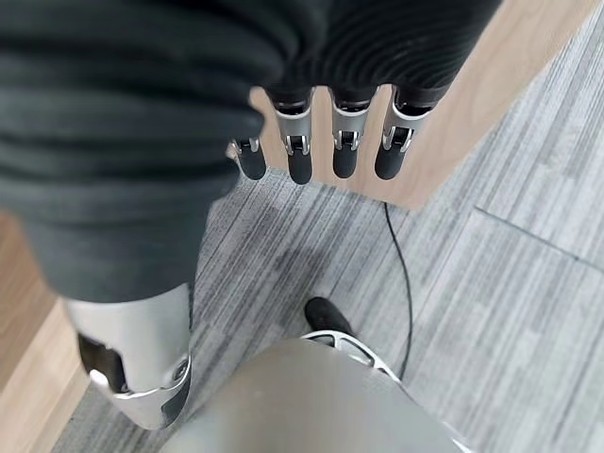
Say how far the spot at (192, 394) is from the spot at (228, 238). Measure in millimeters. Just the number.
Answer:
328
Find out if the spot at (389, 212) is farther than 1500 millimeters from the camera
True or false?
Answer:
False
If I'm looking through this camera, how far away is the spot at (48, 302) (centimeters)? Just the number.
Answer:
59.6
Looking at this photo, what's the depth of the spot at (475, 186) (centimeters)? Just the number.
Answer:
63.3
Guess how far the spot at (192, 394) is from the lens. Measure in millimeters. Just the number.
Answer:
604
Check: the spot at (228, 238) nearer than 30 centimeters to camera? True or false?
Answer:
False
